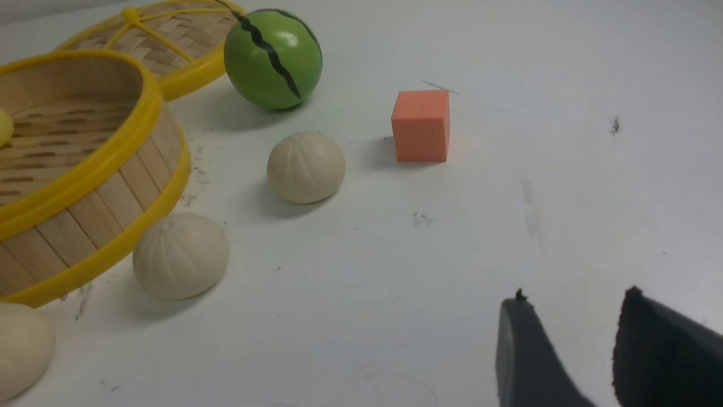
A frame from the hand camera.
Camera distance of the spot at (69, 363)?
I'd say 279 mm.
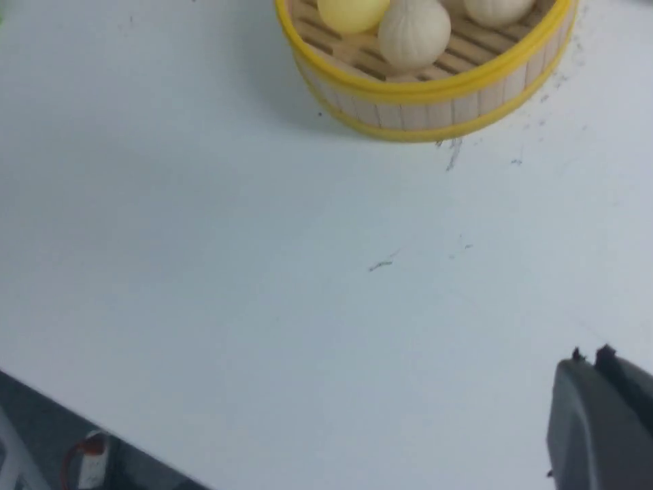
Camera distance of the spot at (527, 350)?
I'd say 400 mm.
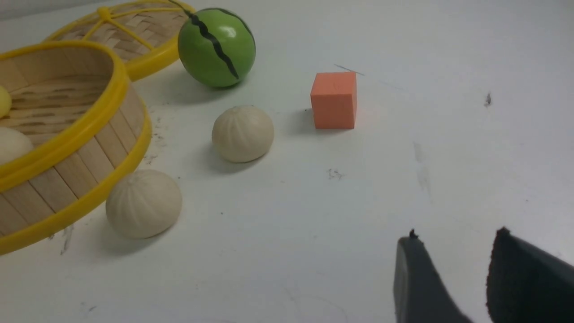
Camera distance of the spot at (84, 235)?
I'd say 310 mm.
